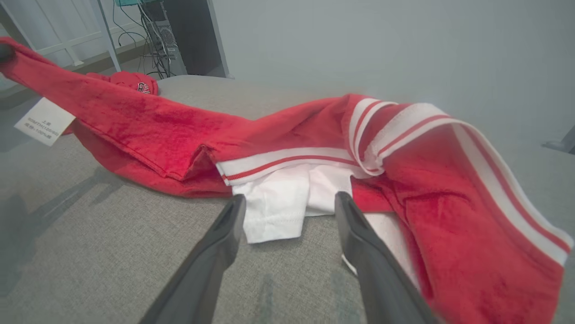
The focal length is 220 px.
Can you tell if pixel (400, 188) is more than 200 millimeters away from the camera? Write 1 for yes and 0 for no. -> 0
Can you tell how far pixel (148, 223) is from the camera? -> roughly 191 millimeters
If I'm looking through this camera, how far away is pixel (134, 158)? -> roughly 215 millimeters
